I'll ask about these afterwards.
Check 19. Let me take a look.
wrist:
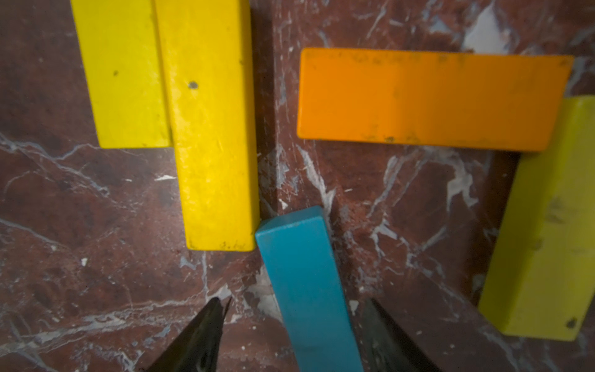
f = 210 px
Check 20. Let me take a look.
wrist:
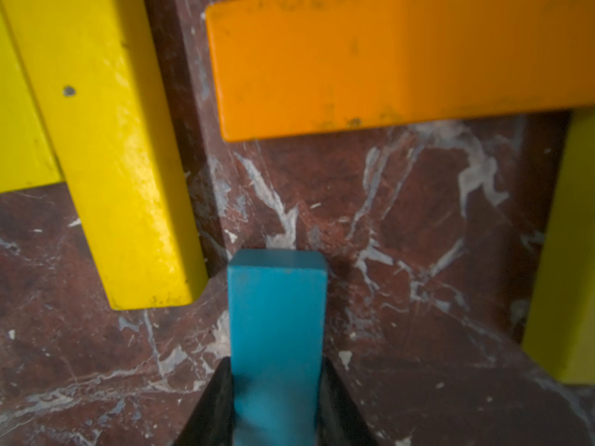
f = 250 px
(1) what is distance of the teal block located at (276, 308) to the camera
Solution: About 7.4 centimeters
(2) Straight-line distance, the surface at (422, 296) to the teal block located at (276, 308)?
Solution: About 5.1 centimeters
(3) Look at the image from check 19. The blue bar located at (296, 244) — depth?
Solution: About 8.5 centimeters
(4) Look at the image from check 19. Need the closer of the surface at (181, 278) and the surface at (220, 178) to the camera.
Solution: The surface at (220, 178)
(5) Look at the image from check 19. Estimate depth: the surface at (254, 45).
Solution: About 8.4 centimeters
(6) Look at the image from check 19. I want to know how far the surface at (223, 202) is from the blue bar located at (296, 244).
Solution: About 3.3 centimeters
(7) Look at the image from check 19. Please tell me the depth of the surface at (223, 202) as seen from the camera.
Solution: About 8.3 centimeters
